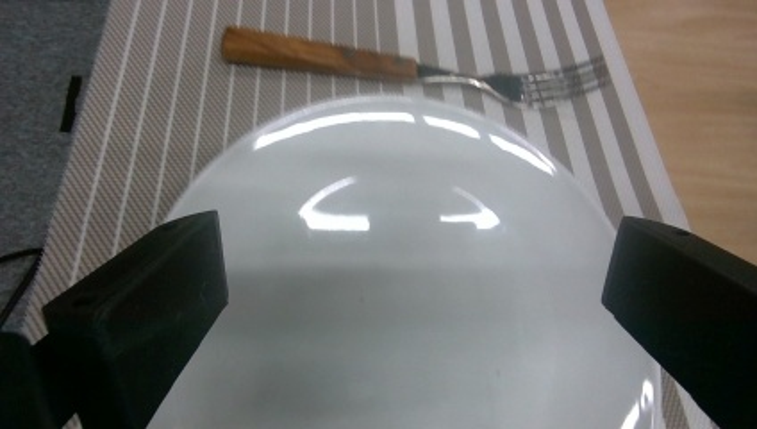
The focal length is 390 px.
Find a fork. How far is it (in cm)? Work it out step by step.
Location: (540, 90)
Edge pixels: (222, 55), (603, 85)
Size in pixels = √((603 − 222)² + (85 − 55)²) = 382 px
Real size ≈ 22.0 cm
Distance = focal length × real size ÷ size in pixels = 390 × 22.0 ÷ 382 = 22.5 cm
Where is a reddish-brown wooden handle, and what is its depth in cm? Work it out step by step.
Location: (250, 47)
Edge pixels: (222, 43), (414, 70)
Size in pixels = √((414 − 222)² + (70 − 43)²) = 194 px
Real size ≈ 9.7 cm
Distance = focal length × real size ÷ size in pixels = 390 × 9.7 ÷ 194 = 19.5 cm
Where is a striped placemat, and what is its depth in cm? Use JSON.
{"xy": [174, 102], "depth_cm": 18.5}
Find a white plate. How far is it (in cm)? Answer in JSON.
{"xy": [418, 238], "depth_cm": 17.5}
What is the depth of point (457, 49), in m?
0.228
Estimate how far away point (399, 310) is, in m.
0.163
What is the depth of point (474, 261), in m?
0.175
